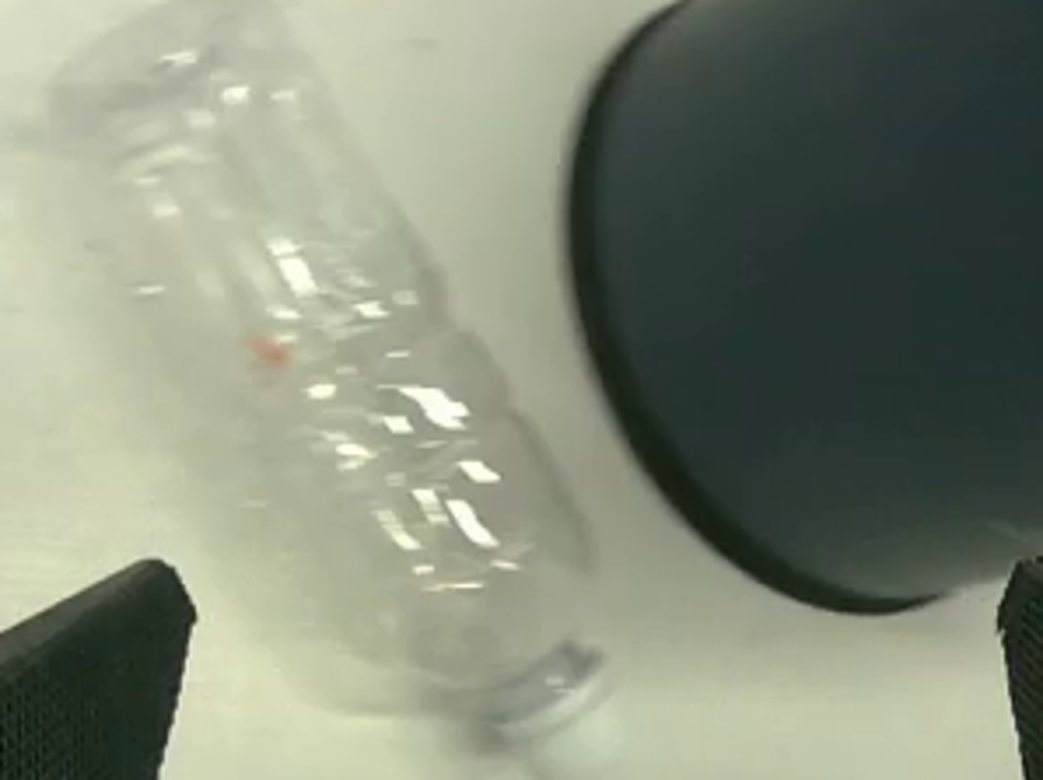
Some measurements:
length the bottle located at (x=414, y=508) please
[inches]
Around 8.3 inches long.
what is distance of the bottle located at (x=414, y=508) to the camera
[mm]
Looks like 330 millimetres.
